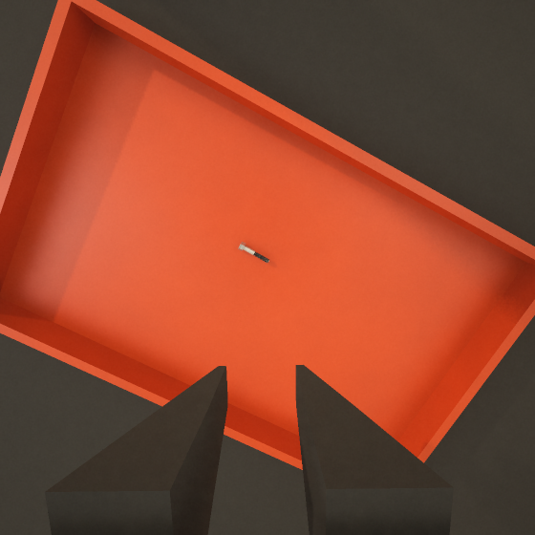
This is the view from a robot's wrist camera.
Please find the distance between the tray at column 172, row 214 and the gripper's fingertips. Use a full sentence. The separation between the fingertips and the tray measures 12.3 cm.
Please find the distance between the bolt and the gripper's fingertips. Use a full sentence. The separation between the fingertips and the bolt measures 9.7 cm.
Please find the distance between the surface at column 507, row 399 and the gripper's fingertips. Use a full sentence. The separation between the fingertips and the surface at column 507, row 399 measures 20.4 cm.
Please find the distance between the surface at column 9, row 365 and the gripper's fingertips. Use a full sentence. The separation between the fingertips and the surface at column 9, row 365 measures 20.5 cm.
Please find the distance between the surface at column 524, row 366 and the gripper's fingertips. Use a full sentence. The separation between the fingertips and the surface at column 524, row 366 measures 20.2 cm.
